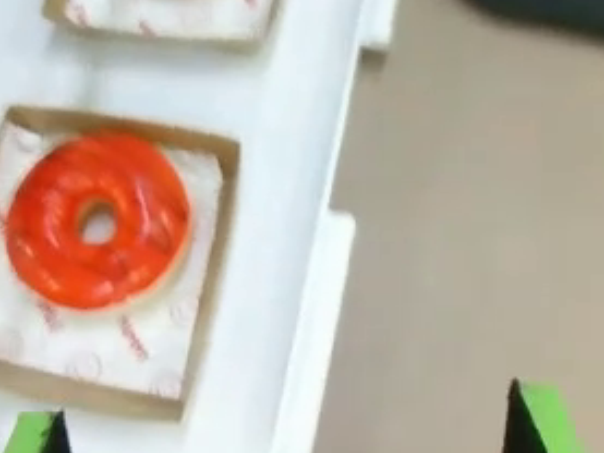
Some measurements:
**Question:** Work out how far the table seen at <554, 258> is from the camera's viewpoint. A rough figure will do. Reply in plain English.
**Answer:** Measured from the camera, the table seen at <554, 258> is 16 inches away.

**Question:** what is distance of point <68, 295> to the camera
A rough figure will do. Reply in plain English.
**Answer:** The distance between the lens and point <68, 295> is 14 inches.

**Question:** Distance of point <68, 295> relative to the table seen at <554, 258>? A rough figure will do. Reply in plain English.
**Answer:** The estimated distance from point <68, 295> to the table seen at <554, 258> is 10 inches.

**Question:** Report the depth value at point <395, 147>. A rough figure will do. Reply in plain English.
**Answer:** The distance between the lens and point <395, 147> is 17 inches.

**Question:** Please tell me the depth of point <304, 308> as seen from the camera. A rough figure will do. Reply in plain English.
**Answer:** From where the picture was taken, point <304, 308> is about 15 inches away.

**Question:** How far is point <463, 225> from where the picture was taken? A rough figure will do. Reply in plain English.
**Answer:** From the look of it, point <463, 225> is 16 inches from the camera.

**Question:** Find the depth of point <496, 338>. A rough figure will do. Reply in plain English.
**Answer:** The camera's distance to point <496, 338> comes out to 15 inches.

